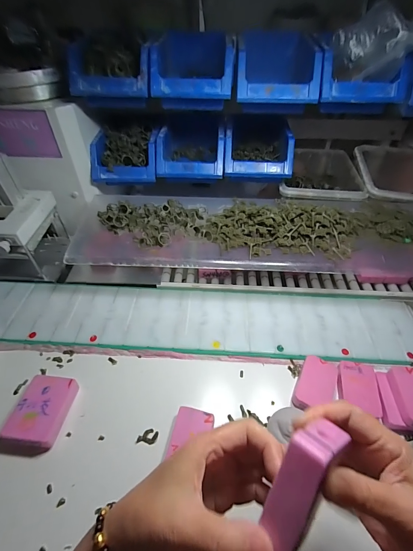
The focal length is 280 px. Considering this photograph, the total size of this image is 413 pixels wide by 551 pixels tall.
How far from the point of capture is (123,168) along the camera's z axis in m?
0.54

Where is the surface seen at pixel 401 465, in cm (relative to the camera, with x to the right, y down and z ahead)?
(13.3, 13.0, 19.3)

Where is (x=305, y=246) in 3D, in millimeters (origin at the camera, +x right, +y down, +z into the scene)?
(151, -44, 433)

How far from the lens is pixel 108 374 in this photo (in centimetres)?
40.2

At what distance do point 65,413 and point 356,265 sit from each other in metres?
0.51

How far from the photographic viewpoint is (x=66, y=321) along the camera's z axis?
1.504ft

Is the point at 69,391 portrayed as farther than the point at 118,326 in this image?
No

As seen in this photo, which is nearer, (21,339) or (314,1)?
(21,339)

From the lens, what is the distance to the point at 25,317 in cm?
46.2

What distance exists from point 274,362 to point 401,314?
0.24m

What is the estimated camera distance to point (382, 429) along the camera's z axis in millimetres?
203

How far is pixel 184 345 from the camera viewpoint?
1.402 ft

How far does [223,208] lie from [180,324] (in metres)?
0.21

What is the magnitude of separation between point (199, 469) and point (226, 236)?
31.5 cm

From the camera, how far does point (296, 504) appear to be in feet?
0.49

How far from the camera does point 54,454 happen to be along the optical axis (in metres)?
0.34

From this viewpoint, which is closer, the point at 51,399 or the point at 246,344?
the point at 51,399

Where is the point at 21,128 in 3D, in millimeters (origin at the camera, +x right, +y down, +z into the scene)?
(-311, -246, 473)

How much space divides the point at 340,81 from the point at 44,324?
0.60 metres

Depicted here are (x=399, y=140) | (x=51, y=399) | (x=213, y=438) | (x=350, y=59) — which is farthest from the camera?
(x=399, y=140)

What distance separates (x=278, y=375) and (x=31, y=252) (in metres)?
0.45

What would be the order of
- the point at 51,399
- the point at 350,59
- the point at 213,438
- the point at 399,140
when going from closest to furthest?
the point at 213,438 → the point at 51,399 → the point at 350,59 → the point at 399,140

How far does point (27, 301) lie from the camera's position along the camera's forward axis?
0.48 meters
